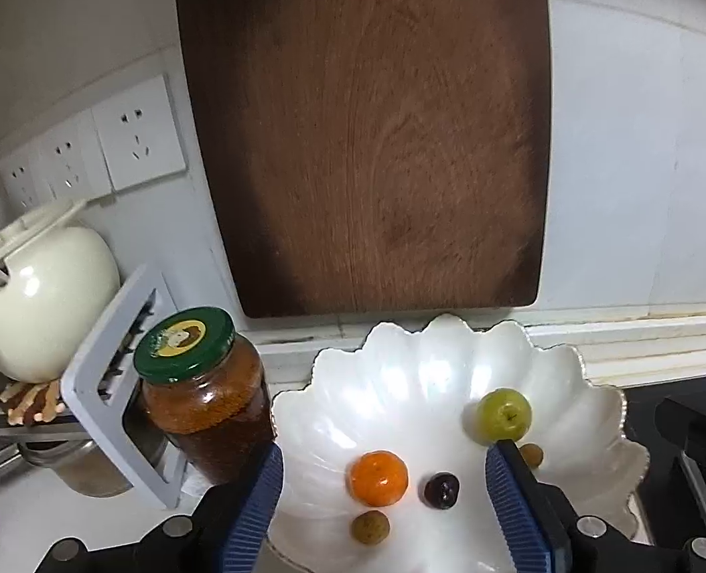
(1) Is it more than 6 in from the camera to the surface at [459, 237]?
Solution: Yes
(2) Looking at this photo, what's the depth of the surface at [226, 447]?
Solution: 11.2 in
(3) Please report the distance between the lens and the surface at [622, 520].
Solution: 7.3 in
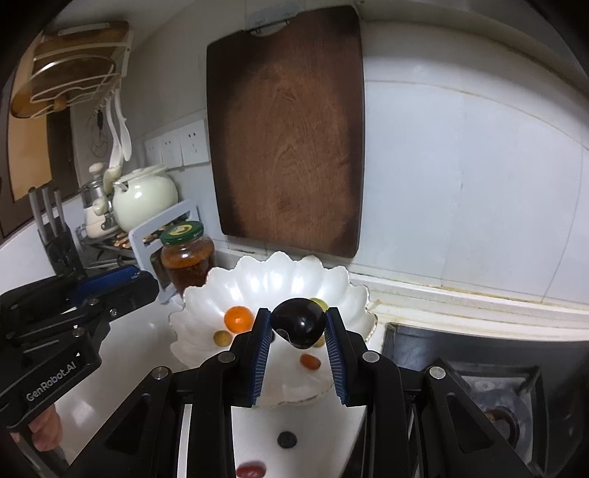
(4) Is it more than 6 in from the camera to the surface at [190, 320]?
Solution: Yes
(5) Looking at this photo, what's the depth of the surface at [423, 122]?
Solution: 9.1 in
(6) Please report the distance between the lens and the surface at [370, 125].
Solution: 10.4 in
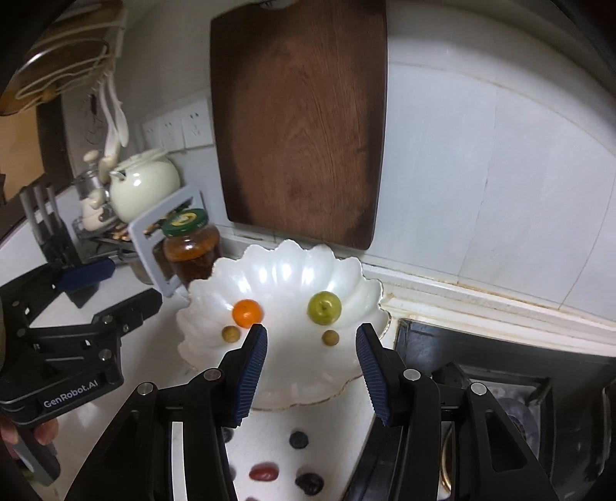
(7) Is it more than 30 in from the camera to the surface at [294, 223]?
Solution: No
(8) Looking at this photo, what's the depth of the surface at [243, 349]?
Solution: 3.7 in
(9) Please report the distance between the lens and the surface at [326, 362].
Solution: 11.4 in
